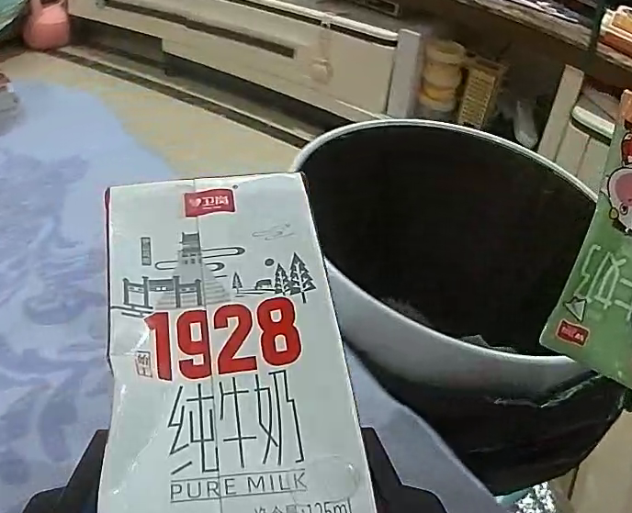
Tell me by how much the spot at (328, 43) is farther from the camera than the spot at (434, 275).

0.868 m behind.

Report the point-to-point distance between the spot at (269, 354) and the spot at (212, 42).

Around 1.484 m, point to point.

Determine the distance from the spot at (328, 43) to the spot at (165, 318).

The distance is about 1.278 m.

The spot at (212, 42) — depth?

Close to 1.433 m.

